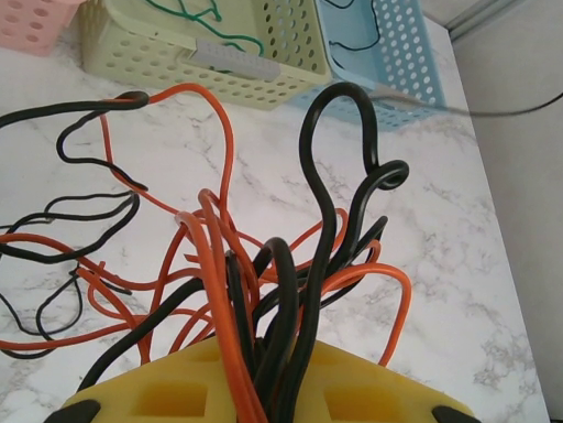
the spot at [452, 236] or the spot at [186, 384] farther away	the spot at [452, 236]
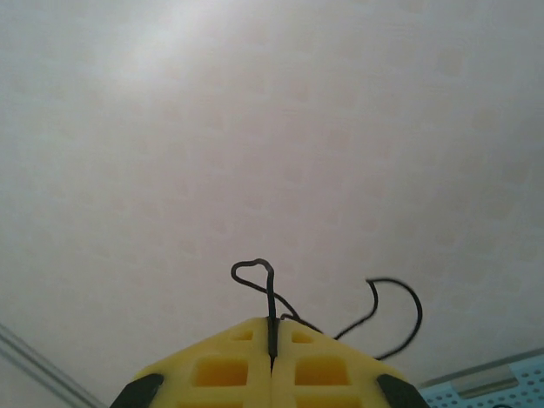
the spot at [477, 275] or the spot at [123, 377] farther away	the spot at [123, 377]
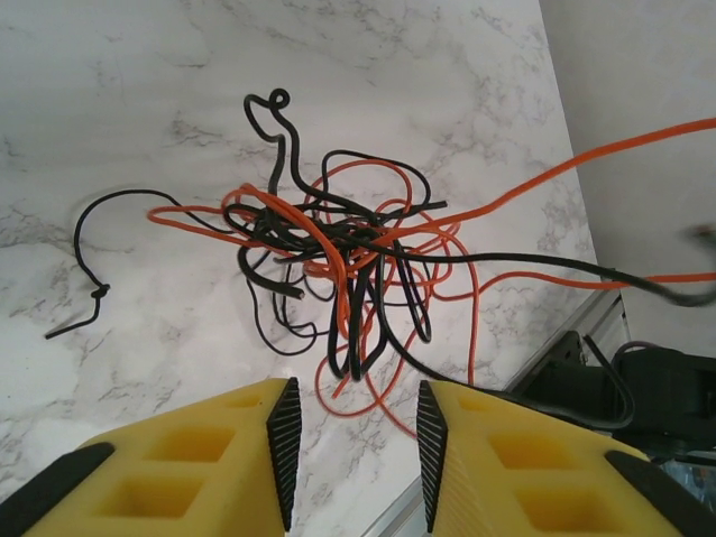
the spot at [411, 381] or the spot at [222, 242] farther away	the spot at [411, 381]
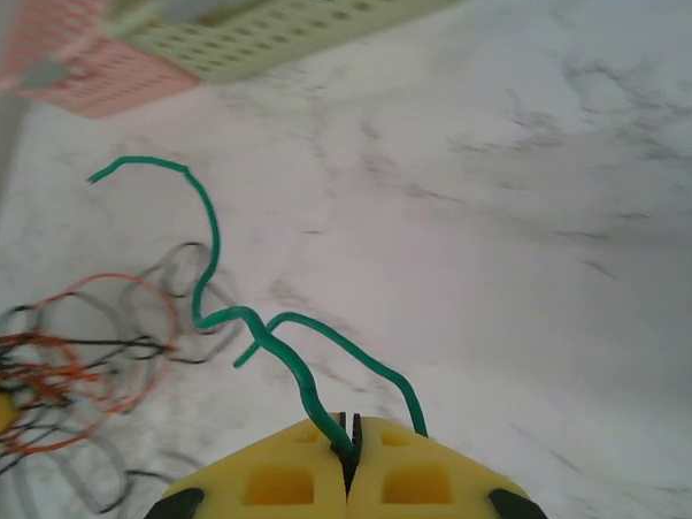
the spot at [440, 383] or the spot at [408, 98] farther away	the spot at [408, 98]
